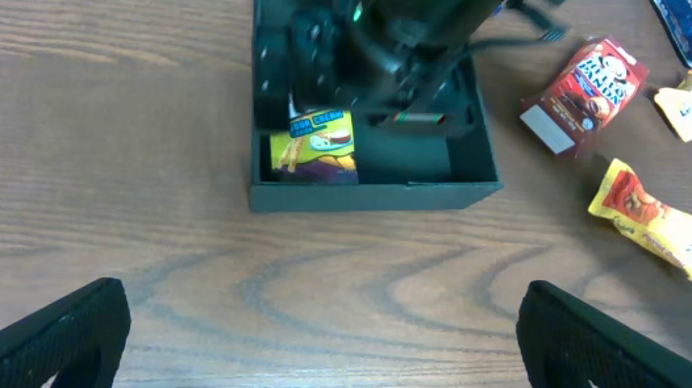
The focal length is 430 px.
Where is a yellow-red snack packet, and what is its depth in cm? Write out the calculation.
Position in the image: (678, 236)
Endpoints: (639, 245), (666, 205)
Apparent size = sqrt((666 - 639)**2 + (245 - 205)**2) = 48 px
Actual size ~ 4.6 cm
Distance from the camera = focal length * actual size / apparent size = 430 * 4.6 / 48 = 41.2 cm
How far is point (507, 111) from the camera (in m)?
0.47
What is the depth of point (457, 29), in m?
0.18
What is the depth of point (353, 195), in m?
0.35
